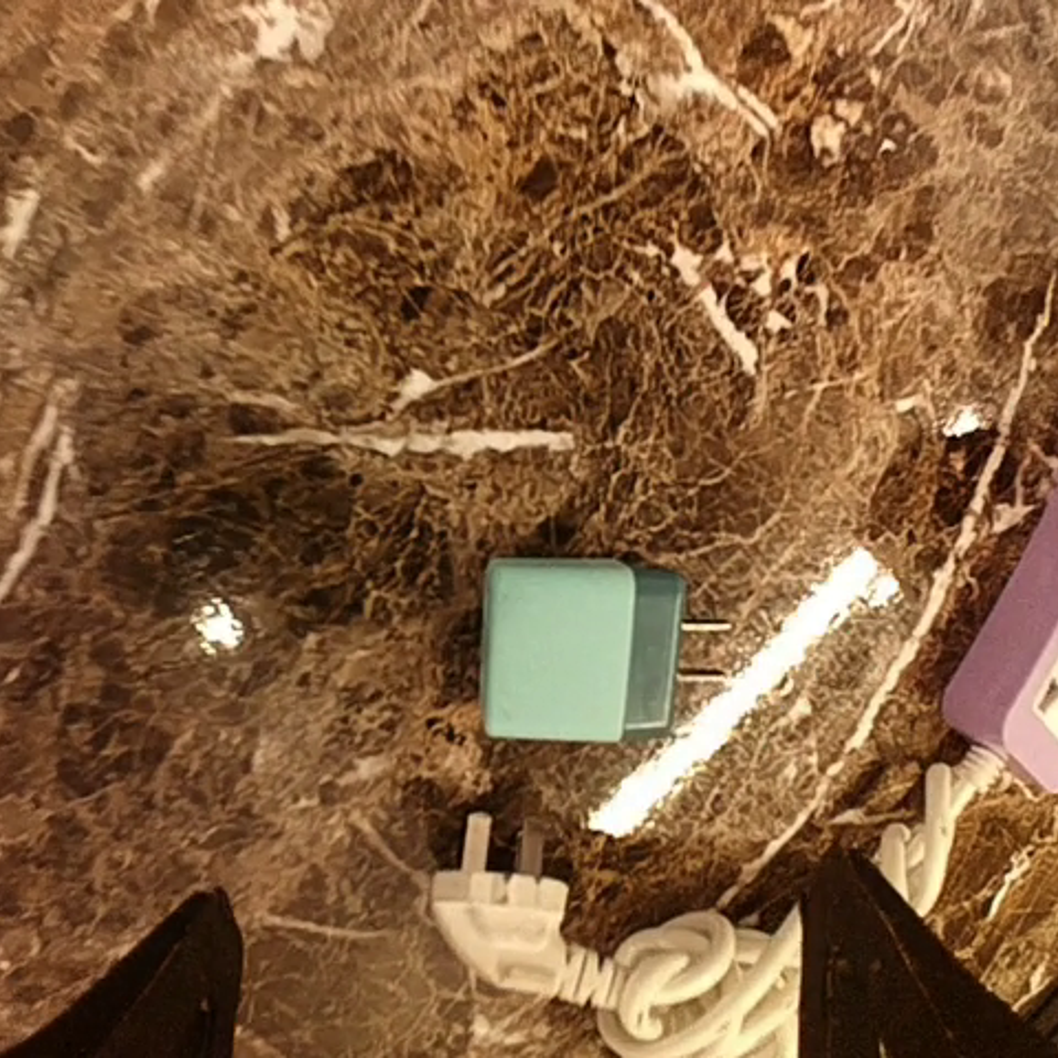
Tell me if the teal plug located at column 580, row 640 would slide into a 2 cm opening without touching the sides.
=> no
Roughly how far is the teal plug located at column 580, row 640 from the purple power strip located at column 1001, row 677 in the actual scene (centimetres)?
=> around 13.5 cm
